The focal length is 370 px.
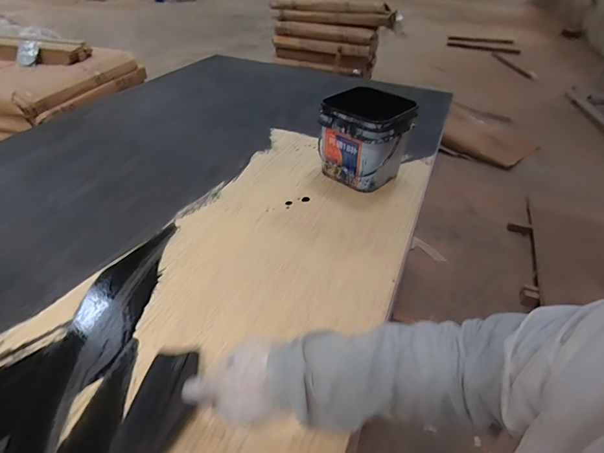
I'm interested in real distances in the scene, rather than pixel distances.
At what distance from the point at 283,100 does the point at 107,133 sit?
616mm

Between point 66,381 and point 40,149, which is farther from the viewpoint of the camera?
point 40,149

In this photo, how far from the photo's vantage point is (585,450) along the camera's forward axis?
0.24 metres

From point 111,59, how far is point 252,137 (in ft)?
4.23

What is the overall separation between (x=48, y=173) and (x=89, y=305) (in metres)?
0.52

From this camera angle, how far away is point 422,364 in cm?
40.4

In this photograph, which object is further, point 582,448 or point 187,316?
point 187,316

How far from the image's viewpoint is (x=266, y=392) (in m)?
0.40

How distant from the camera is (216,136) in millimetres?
1130

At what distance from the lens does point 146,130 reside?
1.15 m

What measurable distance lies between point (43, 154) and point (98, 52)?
48.03 inches

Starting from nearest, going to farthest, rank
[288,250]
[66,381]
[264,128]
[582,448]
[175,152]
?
[582,448], [66,381], [288,250], [175,152], [264,128]

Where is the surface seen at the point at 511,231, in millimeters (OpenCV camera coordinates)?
(1349, 31, 2417)

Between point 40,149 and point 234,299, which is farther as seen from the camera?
point 40,149

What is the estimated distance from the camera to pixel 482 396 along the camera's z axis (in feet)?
1.24

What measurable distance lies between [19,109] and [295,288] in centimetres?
155.7

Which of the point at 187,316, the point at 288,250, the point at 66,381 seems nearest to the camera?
the point at 66,381

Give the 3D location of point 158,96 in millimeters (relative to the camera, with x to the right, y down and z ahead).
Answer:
(-510, -462, 1331)

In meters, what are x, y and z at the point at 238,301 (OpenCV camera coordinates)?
(-0.117, 0.139, 0.696)

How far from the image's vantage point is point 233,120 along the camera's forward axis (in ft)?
4.04

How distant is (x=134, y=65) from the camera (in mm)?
2031

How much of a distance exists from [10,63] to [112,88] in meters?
0.43

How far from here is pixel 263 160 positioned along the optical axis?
108.3cm
